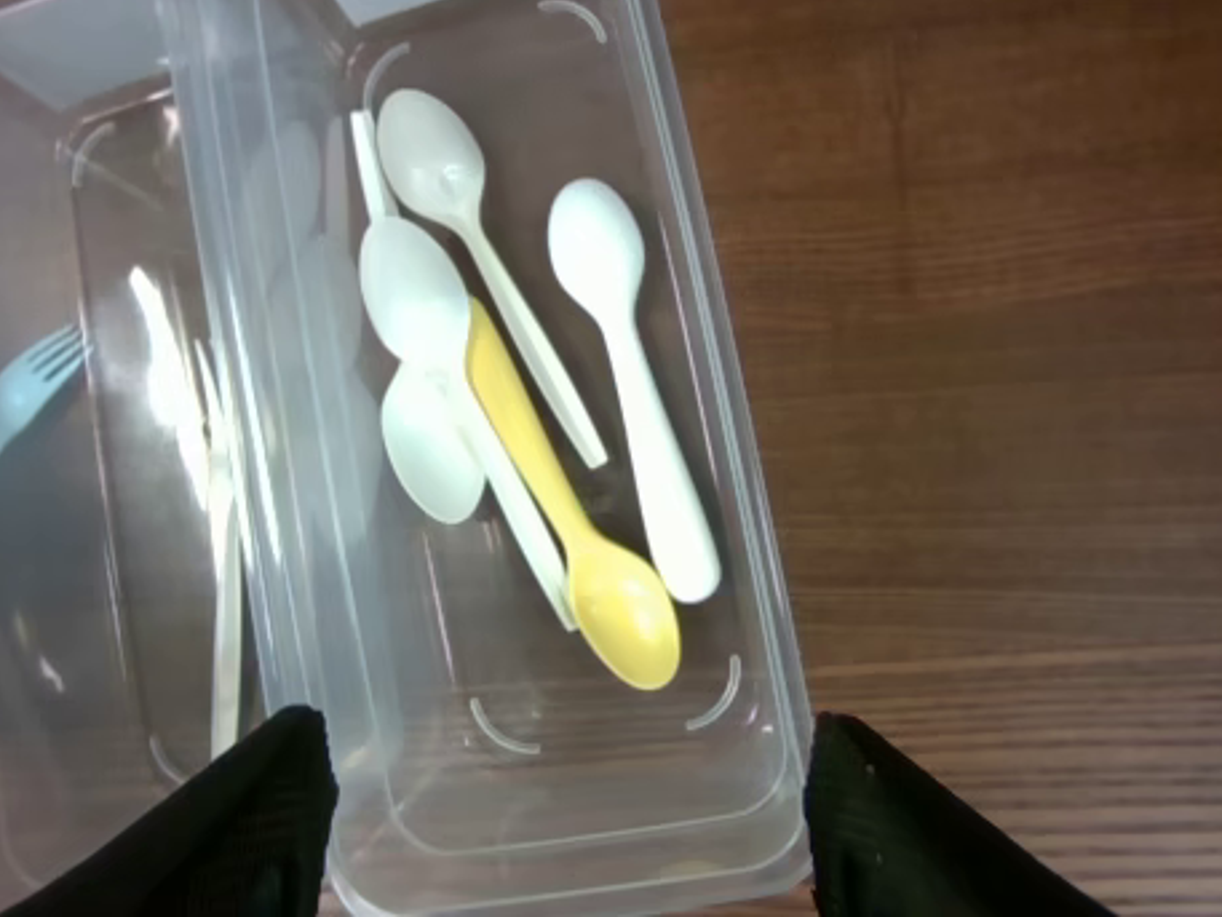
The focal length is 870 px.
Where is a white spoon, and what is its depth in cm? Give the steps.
Pixel: (594, 233)
Endpoints: (574, 181), (711, 592)
Apparent span = √((711 − 574)² + (592 − 181)²) = 433 px
Physical span ≈ 15.4 cm
Depth = focal length × physical span / apparent span = 870 × 15.4 / 433 = 30.9 cm
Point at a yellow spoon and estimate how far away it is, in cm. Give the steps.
Pixel: (619, 600)
Endpoints: (471, 334), (665, 685)
Apparent span = √((665 − 471)² + (685 − 334)²) = 401 px
Physical span ≈ 14.3 cm
Depth = focal length × physical span / apparent span = 870 × 14.3 / 401 = 31.0 cm
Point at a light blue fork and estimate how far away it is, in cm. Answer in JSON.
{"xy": [30, 380], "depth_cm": 36.6}
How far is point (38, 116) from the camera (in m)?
0.377
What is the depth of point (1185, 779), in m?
0.279
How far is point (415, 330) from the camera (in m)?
0.331
